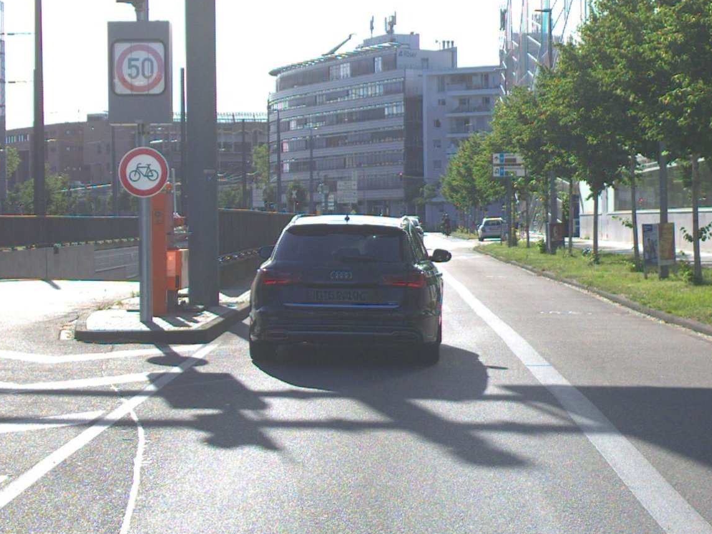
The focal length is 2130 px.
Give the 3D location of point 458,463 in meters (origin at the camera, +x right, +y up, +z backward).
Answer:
(0.62, -1.17, -12.80)

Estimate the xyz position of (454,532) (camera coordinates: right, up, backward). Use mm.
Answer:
(472, -1265, -10238)

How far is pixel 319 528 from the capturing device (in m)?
10.3

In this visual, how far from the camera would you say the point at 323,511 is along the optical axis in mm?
10902

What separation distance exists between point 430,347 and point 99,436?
6.67m

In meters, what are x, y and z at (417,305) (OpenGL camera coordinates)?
(0.56, -0.35, -19.41)

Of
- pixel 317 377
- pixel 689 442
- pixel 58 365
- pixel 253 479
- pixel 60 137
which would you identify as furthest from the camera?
pixel 60 137

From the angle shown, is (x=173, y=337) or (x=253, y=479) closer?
(x=253, y=479)

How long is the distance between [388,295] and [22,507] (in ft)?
28.8

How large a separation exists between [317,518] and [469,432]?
3.94m

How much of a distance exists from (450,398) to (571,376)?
8.99 feet

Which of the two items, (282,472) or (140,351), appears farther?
(140,351)

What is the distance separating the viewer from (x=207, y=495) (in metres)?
11.4

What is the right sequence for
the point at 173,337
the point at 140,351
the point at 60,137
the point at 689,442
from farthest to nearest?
the point at 60,137 > the point at 173,337 > the point at 140,351 > the point at 689,442

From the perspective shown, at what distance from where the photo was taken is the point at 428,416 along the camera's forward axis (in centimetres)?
1562

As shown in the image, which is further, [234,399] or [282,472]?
[234,399]

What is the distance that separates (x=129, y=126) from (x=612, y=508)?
599 inches

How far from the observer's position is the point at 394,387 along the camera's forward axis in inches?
704

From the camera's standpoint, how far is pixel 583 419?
15.4 m

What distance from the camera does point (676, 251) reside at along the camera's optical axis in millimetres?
44646

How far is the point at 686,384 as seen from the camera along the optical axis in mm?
18489

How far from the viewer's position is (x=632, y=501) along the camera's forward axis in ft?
37.5

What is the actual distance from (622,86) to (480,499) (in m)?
29.5
